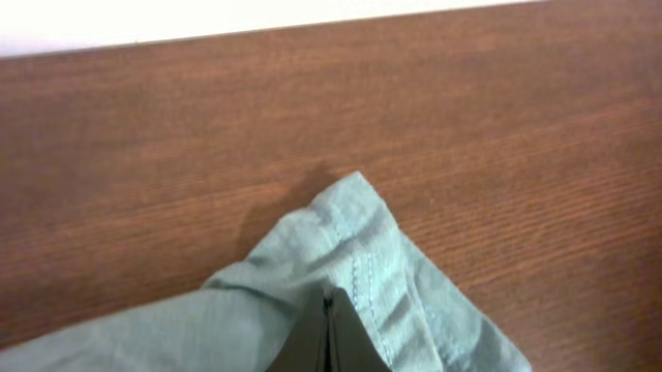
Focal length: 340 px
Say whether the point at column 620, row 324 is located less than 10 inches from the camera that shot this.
yes

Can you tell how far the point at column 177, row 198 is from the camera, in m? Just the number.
0.128

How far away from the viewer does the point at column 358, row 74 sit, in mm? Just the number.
165

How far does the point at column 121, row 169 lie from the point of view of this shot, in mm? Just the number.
131

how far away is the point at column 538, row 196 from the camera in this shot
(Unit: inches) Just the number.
5.7

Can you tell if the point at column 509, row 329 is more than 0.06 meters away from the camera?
yes

